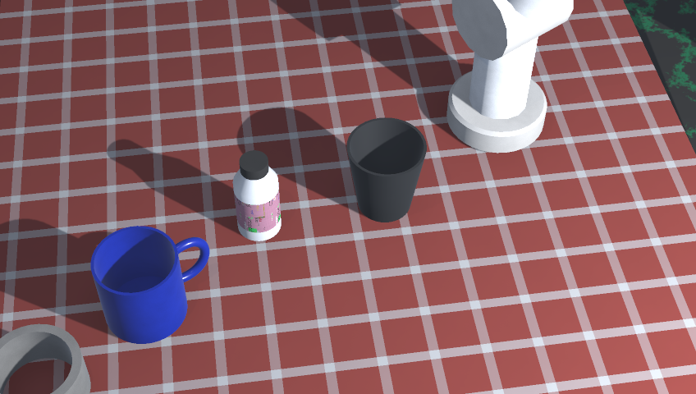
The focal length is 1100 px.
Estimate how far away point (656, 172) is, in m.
1.263
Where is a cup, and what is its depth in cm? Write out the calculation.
Pixel: (386, 156)
Edges: (366, 216), (395, 118)
Span in the image = √((395 − 366)² + (216 − 118)²) = 102 px
Physical span ≈ 11.2 cm
Distance from the camera = focal length × physical span / span in the image = 1100 × 11.2 / 102 = 120.8 cm
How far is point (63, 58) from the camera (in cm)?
138.2
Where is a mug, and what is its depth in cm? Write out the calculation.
Pixel: (139, 271)
Edges: (131, 342), (156, 229)
Span in the image = √((156 − 131)² + (342 − 229)²) = 116 px
Physical span ≈ 11.7 cm
Distance from the camera = focal length × physical span / span in the image = 1100 × 11.7 / 116 = 110.9 cm
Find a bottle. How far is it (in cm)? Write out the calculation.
Pixel: (257, 197)
Edges: (234, 197), (278, 194)
Span in the image = √((278 − 234)² + (197 − 194)²) = 44 px
Physical span ≈ 4.5 cm
Distance from the camera = focal length × physical span / span in the image = 1100 × 4.5 / 44 = 112.5 cm
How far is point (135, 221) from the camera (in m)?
1.214
